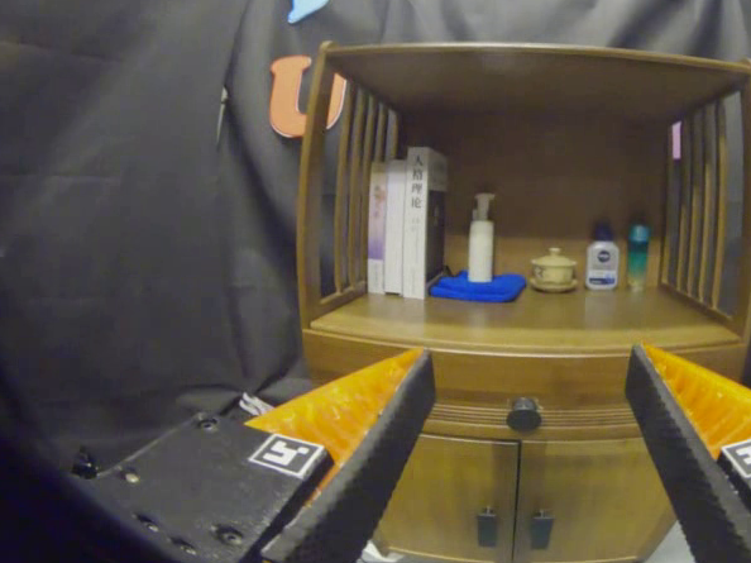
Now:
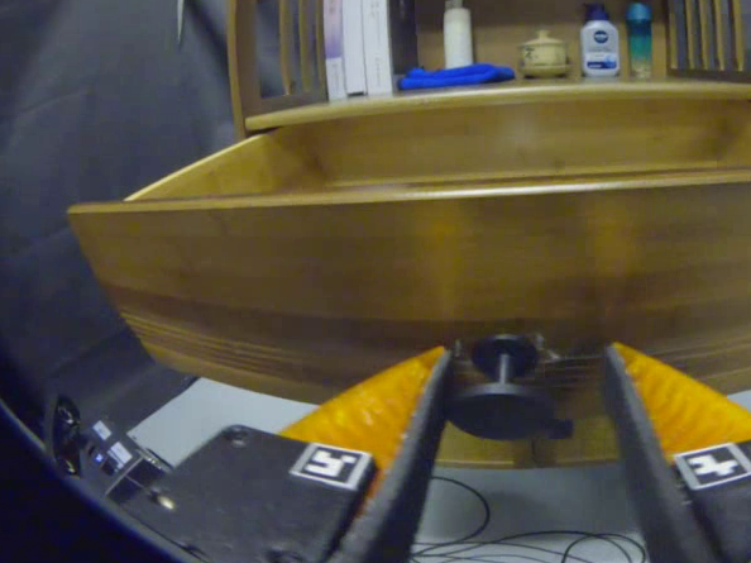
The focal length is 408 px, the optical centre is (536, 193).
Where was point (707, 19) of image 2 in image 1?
[695, 250]
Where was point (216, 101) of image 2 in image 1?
[244, 226]
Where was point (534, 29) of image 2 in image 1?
[547, 244]
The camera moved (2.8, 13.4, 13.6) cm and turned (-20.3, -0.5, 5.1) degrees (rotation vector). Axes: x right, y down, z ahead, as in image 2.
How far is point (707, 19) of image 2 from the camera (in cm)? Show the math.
Same point in image 1: (695, 250)
Lens distortion: too large to triangulate
Estimated depth ≈ 46.6 cm
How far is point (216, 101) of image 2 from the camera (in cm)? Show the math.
Same point in image 1: (244, 226)
Lens distortion: too large to triangulate
Estimated depth ≈ 85.2 cm
